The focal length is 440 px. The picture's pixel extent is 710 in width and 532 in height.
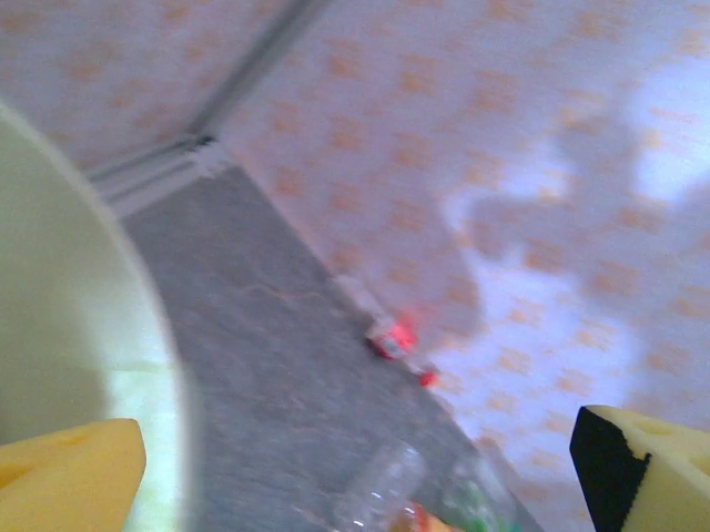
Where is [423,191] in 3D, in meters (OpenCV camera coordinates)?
(0.101, -0.104, 0.598)

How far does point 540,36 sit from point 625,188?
199mm

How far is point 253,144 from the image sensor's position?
25.94 inches

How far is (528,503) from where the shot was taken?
827mm

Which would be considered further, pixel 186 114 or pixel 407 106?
pixel 186 114

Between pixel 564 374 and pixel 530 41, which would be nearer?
pixel 530 41

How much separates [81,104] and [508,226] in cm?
50.2

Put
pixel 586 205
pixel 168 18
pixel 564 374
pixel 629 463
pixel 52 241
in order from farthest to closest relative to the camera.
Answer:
1. pixel 564 374
2. pixel 586 205
3. pixel 168 18
4. pixel 52 241
5. pixel 629 463

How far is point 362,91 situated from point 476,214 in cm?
22.1

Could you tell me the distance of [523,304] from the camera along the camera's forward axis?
2.055 ft

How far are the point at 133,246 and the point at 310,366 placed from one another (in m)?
0.268

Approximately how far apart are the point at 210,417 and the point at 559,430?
56.6cm

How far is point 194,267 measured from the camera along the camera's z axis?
52.9 cm

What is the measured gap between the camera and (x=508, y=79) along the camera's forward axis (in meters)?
0.493

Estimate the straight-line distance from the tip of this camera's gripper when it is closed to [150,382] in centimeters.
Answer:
9.4

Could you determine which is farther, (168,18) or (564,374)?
(564,374)

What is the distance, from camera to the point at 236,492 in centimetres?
45.0

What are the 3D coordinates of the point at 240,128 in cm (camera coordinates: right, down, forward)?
(-16.4, -20.9, 65.2)

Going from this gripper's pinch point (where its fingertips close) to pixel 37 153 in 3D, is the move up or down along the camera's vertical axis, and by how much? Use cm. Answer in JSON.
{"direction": "up", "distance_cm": 7.4}

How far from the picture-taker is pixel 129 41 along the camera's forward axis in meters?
0.366

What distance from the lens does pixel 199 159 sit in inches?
24.54

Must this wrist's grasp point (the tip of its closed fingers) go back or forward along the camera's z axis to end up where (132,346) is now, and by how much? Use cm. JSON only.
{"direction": "forward", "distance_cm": 6.7}

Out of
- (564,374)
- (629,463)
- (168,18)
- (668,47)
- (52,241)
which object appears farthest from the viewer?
(564,374)

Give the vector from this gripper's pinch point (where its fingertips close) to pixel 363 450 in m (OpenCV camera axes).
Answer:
(0.018, 0.218, 0.505)

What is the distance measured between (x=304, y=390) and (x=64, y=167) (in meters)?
0.464

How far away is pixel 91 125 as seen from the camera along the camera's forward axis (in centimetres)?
45.1

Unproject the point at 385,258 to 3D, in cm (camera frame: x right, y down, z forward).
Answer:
(5.5, -1.3, 67.3)
